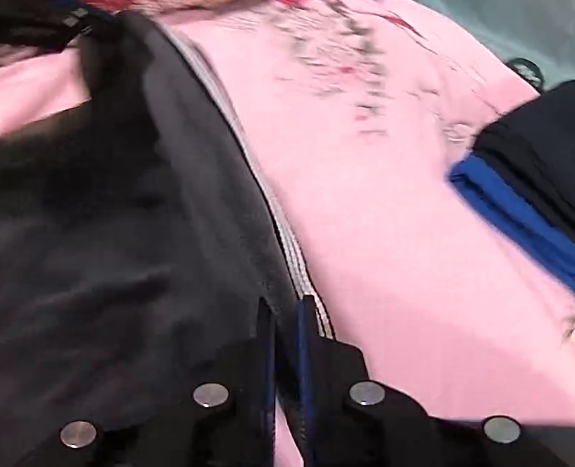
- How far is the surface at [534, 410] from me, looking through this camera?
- 9.9 in
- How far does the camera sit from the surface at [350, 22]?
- 22.1 in
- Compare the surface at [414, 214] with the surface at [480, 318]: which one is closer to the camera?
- the surface at [480, 318]
